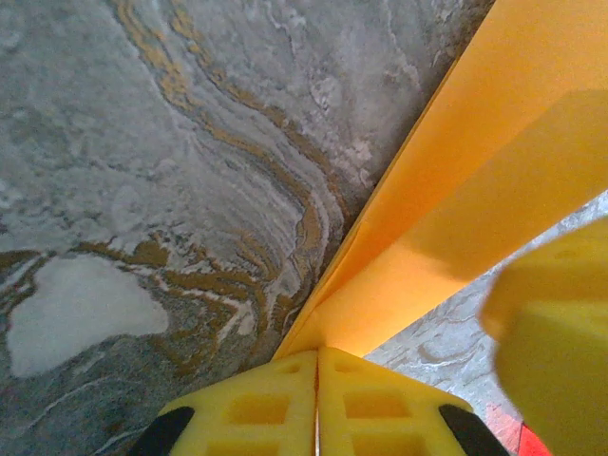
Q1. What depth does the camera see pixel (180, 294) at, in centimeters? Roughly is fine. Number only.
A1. 6

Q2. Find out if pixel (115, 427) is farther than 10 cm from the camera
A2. no

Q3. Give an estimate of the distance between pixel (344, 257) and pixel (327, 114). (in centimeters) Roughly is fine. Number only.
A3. 3

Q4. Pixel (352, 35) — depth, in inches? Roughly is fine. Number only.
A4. 3

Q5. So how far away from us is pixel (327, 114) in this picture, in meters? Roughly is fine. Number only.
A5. 0.07

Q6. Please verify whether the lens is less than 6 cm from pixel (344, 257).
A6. no

